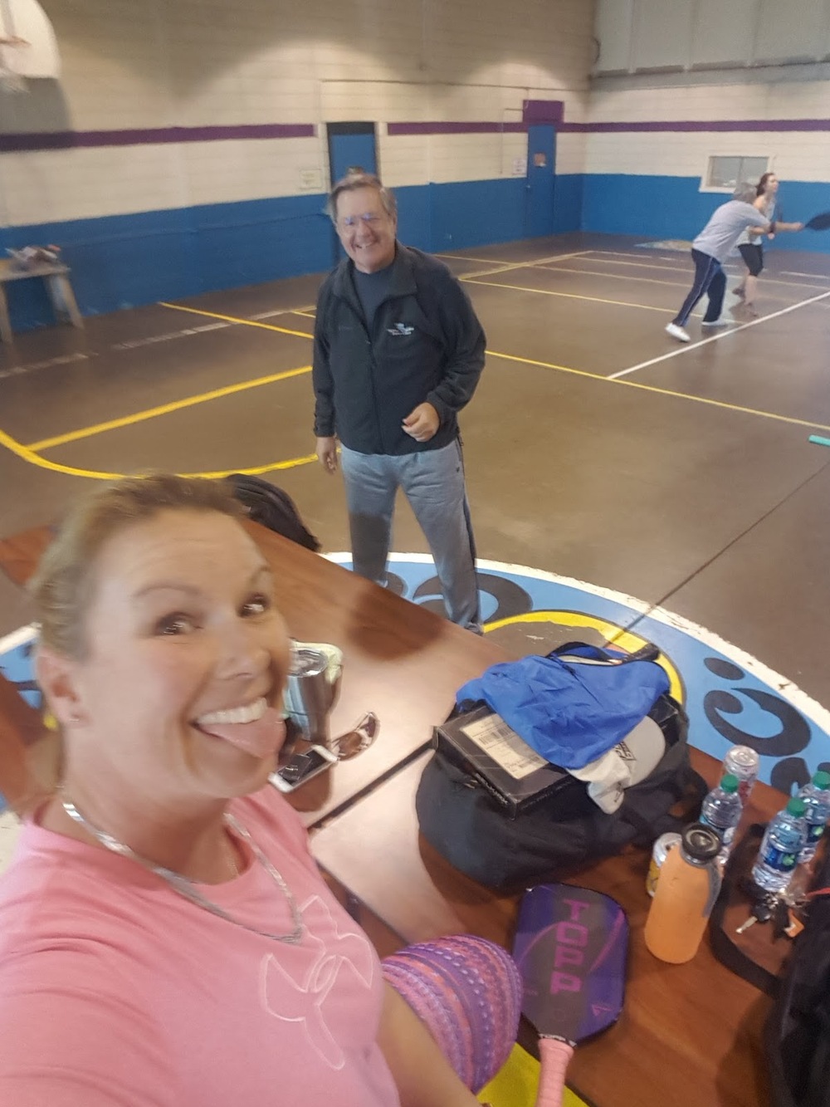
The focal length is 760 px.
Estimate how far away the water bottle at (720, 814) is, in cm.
146.3
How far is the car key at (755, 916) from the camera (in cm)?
136.8
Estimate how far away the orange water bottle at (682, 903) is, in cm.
127.8
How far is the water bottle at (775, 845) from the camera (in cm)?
138.3
